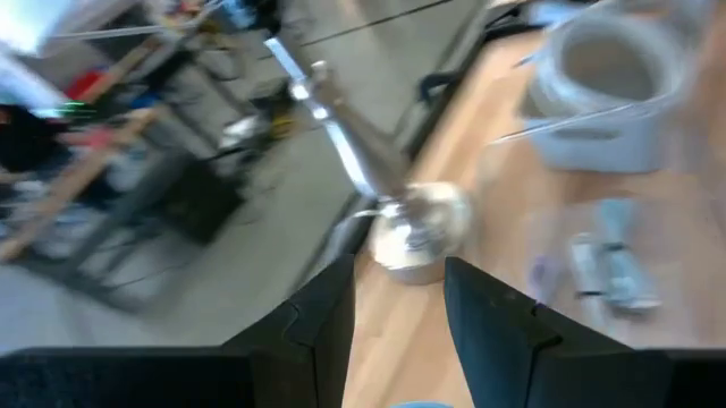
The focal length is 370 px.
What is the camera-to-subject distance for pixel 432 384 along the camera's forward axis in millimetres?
355

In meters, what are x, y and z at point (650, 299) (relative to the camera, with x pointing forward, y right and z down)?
(0.303, 0.237, 0.077)

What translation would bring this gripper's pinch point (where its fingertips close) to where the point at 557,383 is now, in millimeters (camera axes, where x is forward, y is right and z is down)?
(-57, 18, 6)

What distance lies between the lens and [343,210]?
86.14 inches

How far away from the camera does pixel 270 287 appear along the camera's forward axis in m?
2.070

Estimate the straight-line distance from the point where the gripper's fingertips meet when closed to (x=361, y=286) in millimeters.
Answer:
383

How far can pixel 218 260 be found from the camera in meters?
2.556

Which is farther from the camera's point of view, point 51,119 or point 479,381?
point 51,119

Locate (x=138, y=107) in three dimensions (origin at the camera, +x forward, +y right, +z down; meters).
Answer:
(2.951, -1.842, -0.816)

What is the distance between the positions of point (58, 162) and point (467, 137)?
3.147 metres

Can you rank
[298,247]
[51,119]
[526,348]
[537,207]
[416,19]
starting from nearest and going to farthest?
[526,348], [537,207], [298,247], [51,119], [416,19]

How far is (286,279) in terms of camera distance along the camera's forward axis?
6.705 feet

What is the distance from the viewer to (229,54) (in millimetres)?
3517

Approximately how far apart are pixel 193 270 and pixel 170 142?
1.113 metres

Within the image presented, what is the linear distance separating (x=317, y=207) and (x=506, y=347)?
229.8 centimetres

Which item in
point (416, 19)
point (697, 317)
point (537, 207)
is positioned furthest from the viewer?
point (416, 19)

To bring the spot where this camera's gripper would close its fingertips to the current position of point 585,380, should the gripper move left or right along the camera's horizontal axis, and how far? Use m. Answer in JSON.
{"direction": "right", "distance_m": 0.018}

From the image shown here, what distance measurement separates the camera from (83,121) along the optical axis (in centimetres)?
273.6

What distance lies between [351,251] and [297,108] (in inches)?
130.01

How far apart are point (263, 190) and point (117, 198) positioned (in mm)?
1067

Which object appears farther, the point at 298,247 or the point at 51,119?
the point at 51,119

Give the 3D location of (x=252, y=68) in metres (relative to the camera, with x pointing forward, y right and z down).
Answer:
(3.851, -1.198, -1.466)

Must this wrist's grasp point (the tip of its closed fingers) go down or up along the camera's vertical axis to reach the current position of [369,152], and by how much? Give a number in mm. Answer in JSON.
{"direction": "up", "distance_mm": 71}

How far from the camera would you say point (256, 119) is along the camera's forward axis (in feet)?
11.349

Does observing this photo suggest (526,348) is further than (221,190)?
No

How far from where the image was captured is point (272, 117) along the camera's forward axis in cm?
351.9

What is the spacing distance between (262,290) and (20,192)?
6.461 ft
